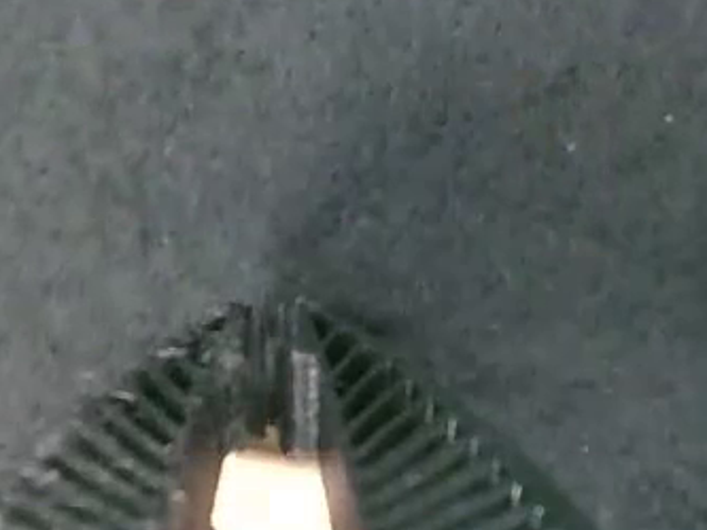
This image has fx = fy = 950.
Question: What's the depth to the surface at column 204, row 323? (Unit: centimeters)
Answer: 12.1 cm

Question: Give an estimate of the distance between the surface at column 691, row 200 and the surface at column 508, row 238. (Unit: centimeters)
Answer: 2.3 cm

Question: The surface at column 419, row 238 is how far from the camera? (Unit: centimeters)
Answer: 12.1 cm

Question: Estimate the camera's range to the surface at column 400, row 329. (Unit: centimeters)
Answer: 12.5 cm

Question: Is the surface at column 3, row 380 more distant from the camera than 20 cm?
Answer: Nope

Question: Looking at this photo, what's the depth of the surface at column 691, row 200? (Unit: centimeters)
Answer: 11.9 cm

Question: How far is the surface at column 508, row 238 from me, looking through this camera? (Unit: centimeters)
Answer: 12.1 cm

